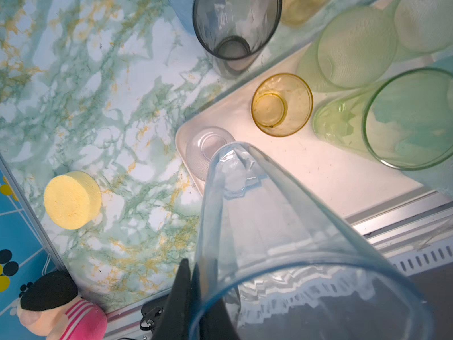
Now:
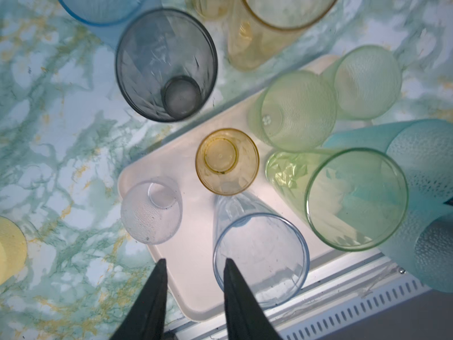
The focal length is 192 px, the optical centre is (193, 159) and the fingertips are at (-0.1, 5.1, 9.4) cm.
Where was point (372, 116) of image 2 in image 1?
[435, 49]
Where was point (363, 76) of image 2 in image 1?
[426, 9]
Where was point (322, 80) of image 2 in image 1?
[382, 15]
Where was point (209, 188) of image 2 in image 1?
[265, 132]
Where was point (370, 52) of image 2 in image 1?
out of view
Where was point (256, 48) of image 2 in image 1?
out of view
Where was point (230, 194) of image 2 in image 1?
[282, 135]
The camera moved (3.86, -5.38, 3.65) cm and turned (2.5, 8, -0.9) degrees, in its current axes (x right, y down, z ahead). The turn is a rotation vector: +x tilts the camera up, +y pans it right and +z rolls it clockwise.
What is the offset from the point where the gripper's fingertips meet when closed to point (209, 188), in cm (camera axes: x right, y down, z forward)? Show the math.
Match in image 1: (265, 132)
Lens distortion: small, but non-square pixels can throw off triangulation
Depth ~ 22.4 cm
Right of the camera ~ 1.9 cm
Down from the camera ~ 3.2 cm
From the fingertips = (right, down, depth) - fingertips = (1.9, 3.2, 22.4) - (-0.1, 5.1, 9.4) = (2.0, -1.9, 13.0) cm
Would the fingertips close on that exact spot? no
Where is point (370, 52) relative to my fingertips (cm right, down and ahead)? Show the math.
Match in image 1: out of view, so can't triangulate
Depth ~ 20.1 cm
Right of the camera ~ 18.6 cm
Down from the camera ~ -10.5 cm
From the fingertips = (right, down, depth) - fingertips = (18.6, -10.5, 20.1) - (-0.1, 5.1, 9.4) = (18.7, -15.6, 10.7) cm
Would the fingertips close on that exact spot? no
